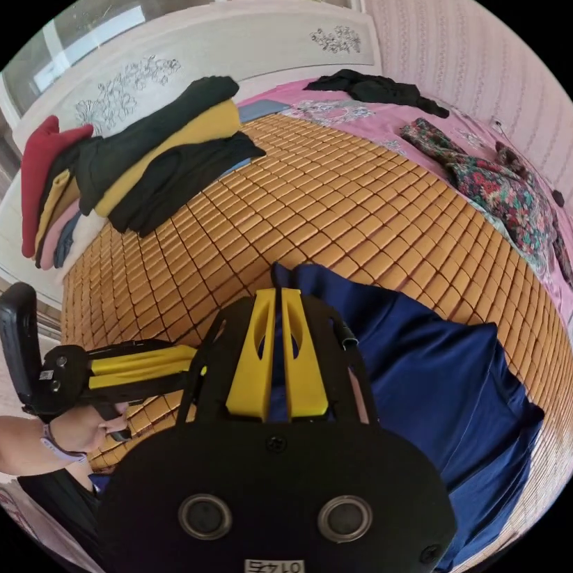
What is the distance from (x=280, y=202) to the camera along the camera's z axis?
10.87 inches

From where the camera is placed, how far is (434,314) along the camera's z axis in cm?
16.9

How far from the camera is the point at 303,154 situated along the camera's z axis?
334 mm

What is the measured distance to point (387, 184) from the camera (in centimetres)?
27.0

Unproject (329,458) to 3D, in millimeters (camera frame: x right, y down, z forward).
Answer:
(12, 45, 39)

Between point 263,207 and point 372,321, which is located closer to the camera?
point 372,321

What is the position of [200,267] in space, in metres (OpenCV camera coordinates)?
(-0.118, -0.027, 0.250)

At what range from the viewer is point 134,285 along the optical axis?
255 mm

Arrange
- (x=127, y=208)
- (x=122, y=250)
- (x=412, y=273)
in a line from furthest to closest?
1. (x=122, y=250)
2. (x=127, y=208)
3. (x=412, y=273)

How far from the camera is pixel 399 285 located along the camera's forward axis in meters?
0.20

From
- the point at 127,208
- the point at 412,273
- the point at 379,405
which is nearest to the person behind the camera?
the point at 379,405

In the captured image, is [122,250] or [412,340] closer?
[412,340]

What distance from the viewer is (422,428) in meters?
0.13

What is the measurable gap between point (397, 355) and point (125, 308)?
1.194 feet

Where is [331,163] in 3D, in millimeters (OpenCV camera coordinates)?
(81, -220, 309)

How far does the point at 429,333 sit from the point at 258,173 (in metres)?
0.35

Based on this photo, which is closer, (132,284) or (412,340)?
(412,340)

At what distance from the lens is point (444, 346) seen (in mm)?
152

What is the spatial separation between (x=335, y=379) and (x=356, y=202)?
0.858 feet

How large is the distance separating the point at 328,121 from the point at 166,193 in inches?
17.47

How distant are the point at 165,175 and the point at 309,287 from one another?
28.3 centimetres

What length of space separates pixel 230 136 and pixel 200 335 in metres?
0.35

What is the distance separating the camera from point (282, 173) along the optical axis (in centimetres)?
31.2
